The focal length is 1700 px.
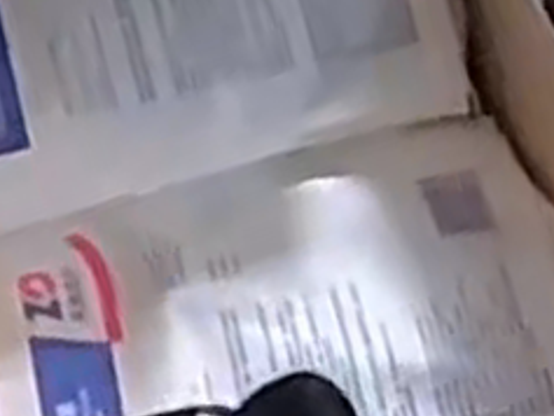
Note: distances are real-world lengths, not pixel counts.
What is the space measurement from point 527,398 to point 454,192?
0.070 meters

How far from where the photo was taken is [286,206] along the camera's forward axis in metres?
0.501

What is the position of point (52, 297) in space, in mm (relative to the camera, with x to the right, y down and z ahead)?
(-66, 26, 495)

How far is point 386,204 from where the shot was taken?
1.648ft

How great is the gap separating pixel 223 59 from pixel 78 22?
44 mm

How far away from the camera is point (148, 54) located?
1.659 feet

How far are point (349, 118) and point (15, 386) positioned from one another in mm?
127

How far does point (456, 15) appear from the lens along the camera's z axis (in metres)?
0.527

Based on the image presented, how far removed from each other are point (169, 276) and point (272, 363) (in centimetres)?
4.0

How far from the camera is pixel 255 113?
1.665ft

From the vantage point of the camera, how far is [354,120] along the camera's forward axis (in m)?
0.511

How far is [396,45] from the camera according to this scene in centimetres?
51.6

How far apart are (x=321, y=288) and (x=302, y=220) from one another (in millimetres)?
23

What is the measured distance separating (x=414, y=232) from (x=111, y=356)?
95mm

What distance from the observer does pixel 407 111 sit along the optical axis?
0.514 m

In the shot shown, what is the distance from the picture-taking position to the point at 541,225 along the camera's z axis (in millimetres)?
499

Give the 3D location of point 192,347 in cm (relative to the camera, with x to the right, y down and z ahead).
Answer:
(-2.4, 3.9, 47.7)

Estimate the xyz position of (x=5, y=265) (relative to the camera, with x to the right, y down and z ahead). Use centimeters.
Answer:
(-8.0, 1.7, 49.9)
